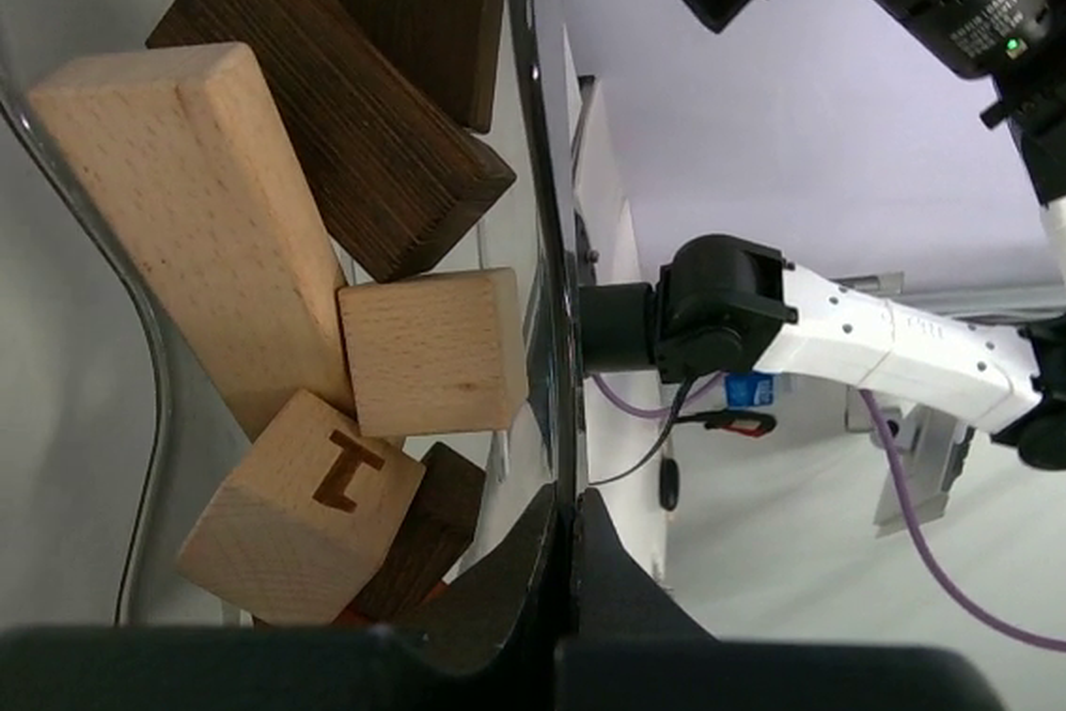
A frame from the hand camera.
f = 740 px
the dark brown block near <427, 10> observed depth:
0.13 meters
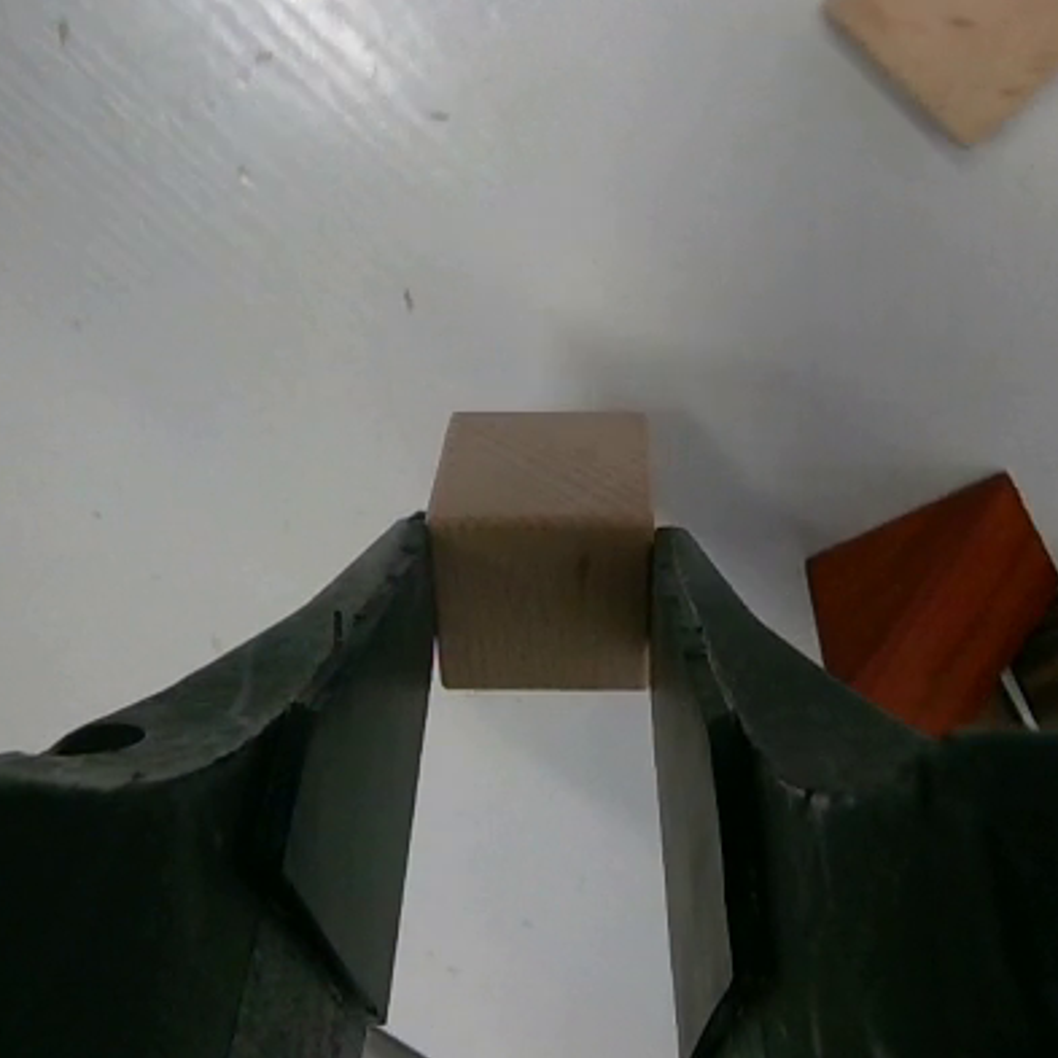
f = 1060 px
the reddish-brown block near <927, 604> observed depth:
0.18 meters
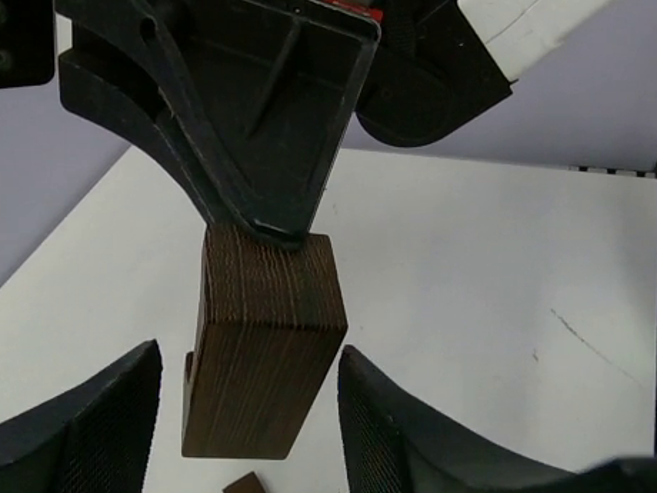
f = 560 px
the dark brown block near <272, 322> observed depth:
0.12 meters
